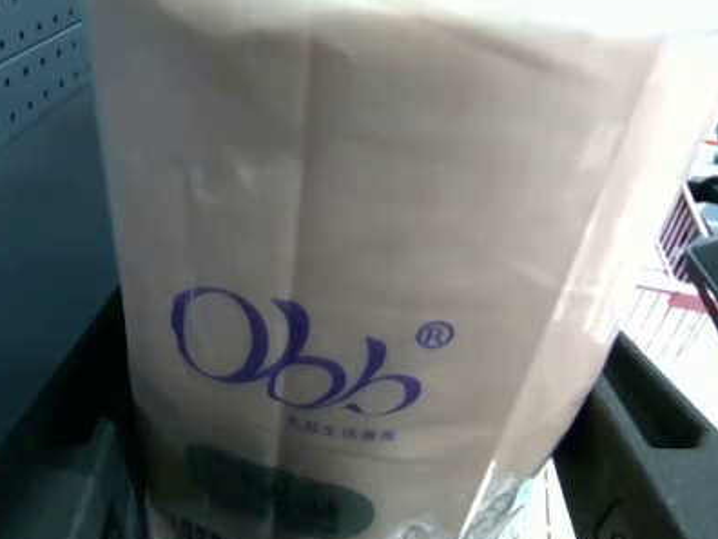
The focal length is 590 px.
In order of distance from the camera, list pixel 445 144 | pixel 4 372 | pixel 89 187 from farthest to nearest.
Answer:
1. pixel 89 187
2. pixel 4 372
3. pixel 445 144

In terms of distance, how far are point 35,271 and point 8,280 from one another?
15 mm

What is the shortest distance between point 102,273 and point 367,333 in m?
0.299

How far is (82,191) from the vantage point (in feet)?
1.263

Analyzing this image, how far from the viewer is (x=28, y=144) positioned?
0.421 m

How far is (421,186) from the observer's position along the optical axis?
0.189 ft

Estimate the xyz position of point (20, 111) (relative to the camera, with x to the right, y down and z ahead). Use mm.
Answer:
(-251, -117, 420)

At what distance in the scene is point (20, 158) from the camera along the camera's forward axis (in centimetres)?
40.3

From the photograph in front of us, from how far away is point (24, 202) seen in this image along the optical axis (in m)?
0.360

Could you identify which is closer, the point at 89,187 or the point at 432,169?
the point at 432,169

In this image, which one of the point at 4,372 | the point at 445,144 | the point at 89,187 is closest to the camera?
the point at 445,144

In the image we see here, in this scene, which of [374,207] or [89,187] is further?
[89,187]

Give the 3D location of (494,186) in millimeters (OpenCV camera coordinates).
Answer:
(13, -8, 59)

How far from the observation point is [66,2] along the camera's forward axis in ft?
1.531

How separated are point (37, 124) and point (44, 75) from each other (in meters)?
0.040

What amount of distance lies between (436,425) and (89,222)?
1.117 ft

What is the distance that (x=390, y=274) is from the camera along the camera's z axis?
0.204 ft

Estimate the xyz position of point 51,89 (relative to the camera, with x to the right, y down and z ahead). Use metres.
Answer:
(-0.247, -0.145, 0.459)

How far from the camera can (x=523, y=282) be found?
6.6 cm

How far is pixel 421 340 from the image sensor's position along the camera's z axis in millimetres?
67

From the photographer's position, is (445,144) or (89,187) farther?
(89,187)

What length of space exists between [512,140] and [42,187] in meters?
0.395

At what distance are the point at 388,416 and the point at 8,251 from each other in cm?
32.2
